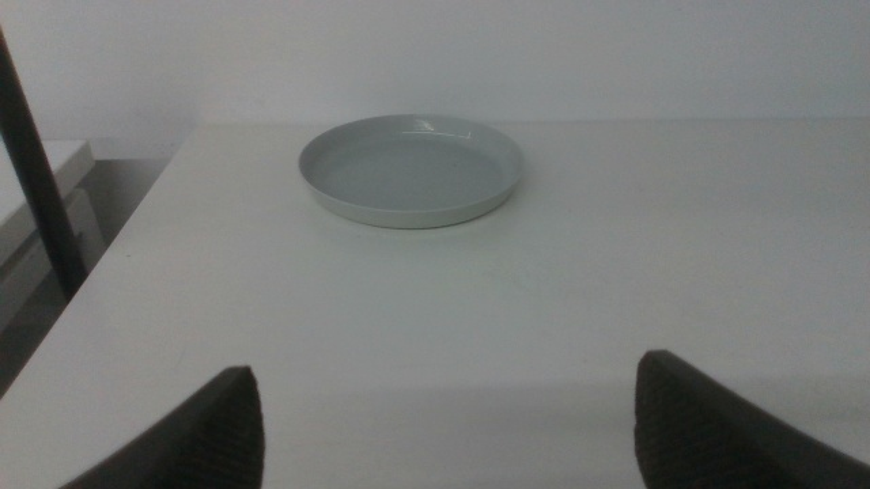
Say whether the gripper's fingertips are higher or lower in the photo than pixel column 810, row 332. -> In the photo, the gripper's fingertips appear lower than pixel column 810, row 332.
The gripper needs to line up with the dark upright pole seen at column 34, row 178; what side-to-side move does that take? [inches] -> Roughly 9.6in to the left.
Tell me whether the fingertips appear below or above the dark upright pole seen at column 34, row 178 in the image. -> The fingertips appear below the dark upright pole seen at column 34, row 178 in the image.
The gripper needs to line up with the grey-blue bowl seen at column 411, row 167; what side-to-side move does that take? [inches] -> Roughly 0.9in to the left.
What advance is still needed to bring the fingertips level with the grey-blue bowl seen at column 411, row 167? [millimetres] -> 417mm along the approach axis.
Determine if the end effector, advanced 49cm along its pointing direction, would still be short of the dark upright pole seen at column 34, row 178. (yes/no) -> no
